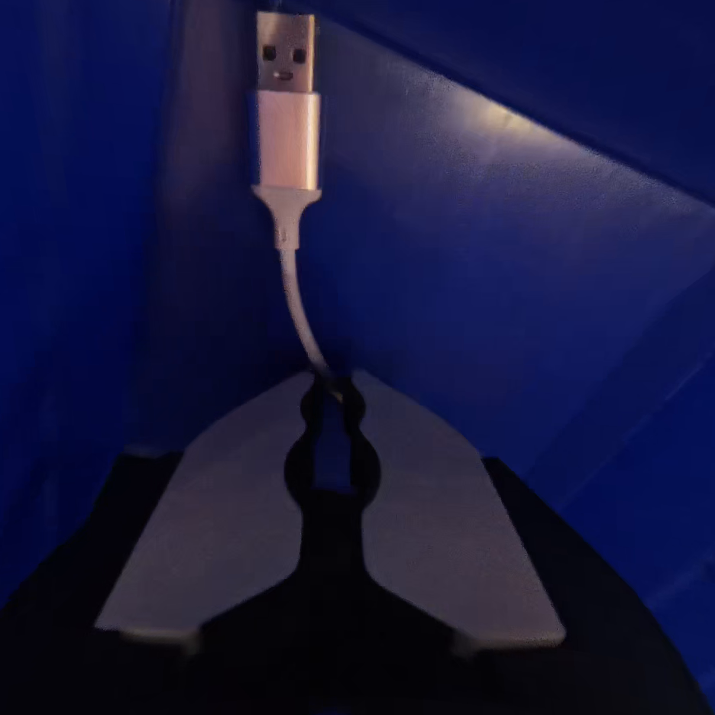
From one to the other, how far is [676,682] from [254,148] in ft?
0.369

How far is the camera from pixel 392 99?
115mm

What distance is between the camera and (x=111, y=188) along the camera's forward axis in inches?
3.30

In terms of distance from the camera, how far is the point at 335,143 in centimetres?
11.9

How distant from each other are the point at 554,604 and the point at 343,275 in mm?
97

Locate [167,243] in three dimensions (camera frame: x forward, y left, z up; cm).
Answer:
(12.4, 4.9, 2.8)

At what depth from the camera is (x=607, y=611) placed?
0.065m

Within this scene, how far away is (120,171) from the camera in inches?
3.39

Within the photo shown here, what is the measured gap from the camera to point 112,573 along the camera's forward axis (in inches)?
2.57

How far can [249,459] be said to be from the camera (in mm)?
91

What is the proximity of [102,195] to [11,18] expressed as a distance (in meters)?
0.035

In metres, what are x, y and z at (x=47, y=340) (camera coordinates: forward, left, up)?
(0.075, 0.050, 0.002)

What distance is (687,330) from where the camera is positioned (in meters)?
0.164

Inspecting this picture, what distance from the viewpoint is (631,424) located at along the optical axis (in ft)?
0.606

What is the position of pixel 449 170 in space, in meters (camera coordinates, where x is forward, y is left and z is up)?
(0.126, -0.022, 0.045)
